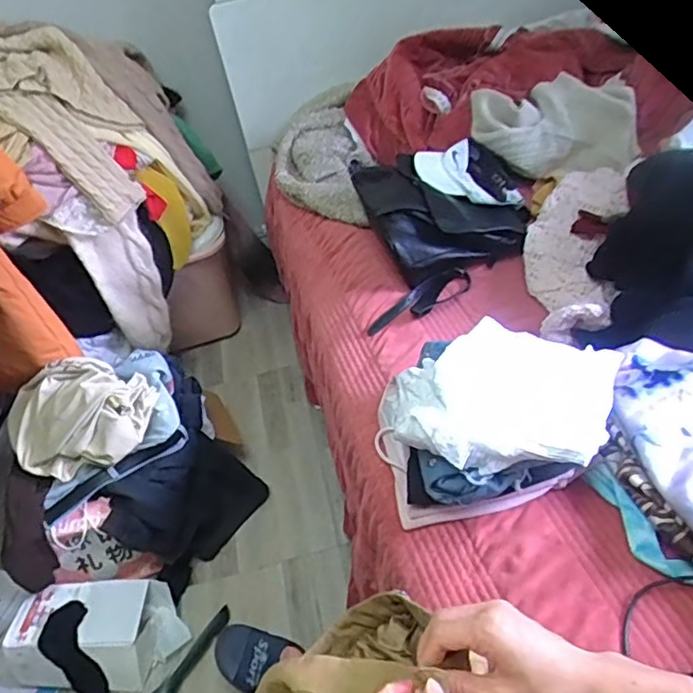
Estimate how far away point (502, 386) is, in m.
0.766
